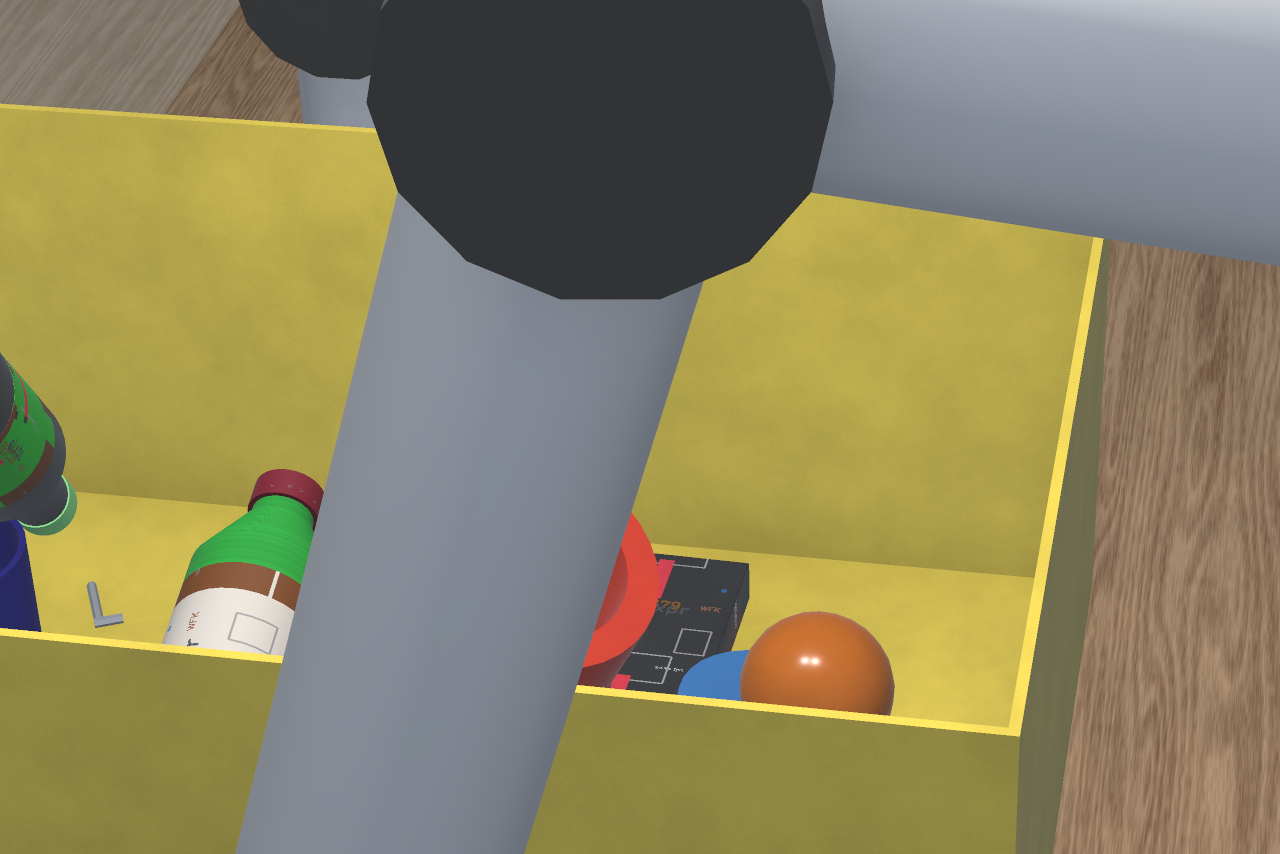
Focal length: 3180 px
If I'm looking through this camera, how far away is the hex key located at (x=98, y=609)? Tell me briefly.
Looks like 1.52 m.
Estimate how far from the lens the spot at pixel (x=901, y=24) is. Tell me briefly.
About 0.76 m.
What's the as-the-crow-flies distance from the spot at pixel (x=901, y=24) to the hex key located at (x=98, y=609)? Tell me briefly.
0.85 m or so.
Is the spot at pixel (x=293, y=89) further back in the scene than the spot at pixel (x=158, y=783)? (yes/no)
yes
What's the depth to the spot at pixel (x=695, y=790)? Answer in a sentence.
The depth is 1.12 m.
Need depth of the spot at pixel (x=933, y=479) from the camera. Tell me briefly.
About 1.50 m.
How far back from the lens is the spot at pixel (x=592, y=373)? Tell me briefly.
0.82 m.
